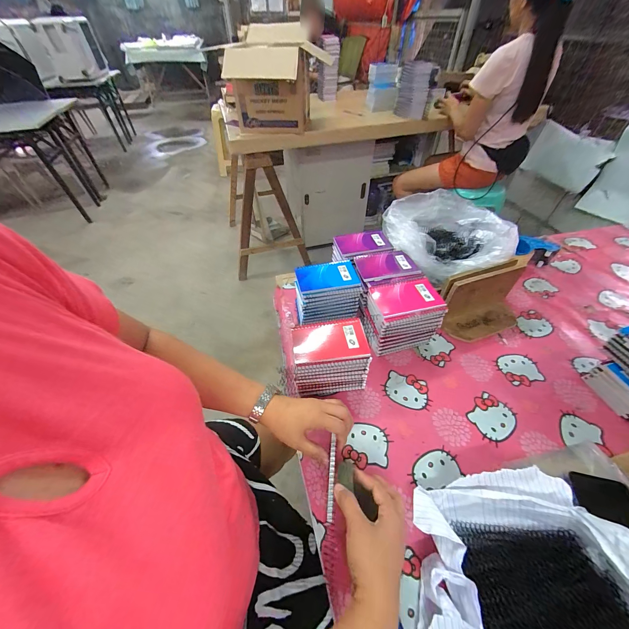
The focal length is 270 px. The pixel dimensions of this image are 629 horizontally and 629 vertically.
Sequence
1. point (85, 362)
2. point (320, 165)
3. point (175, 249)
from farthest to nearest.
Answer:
point (175, 249)
point (320, 165)
point (85, 362)

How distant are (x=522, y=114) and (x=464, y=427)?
1397 millimetres

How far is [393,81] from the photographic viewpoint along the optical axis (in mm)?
1466

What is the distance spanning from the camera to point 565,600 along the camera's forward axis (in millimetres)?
312

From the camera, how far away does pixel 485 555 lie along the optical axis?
359 millimetres

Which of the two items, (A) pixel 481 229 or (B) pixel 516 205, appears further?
(B) pixel 516 205

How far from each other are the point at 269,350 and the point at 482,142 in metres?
1.43

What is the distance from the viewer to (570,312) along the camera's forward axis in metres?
0.66

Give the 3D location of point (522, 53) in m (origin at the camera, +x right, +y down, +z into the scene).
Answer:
(0.806, -1.013, 1.050)

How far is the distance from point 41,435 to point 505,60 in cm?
163.5

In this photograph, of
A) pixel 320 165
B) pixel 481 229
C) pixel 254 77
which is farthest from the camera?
pixel 320 165

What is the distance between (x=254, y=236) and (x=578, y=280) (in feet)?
6.23

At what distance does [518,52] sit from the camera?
3.454 feet

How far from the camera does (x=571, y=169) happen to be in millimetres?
1395

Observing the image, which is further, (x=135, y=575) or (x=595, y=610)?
(x=595, y=610)

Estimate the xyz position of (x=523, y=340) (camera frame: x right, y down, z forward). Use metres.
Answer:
(0.471, 0.059, 0.610)

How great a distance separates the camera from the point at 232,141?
129.8cm

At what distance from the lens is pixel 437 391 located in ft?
1.74

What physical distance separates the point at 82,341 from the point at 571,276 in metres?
1.05

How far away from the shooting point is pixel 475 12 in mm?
1773

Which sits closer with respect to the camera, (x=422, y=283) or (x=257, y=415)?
(x=257, y=415)

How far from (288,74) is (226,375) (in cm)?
118.7

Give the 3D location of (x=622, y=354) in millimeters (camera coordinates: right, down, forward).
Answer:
(550, 71, 482)
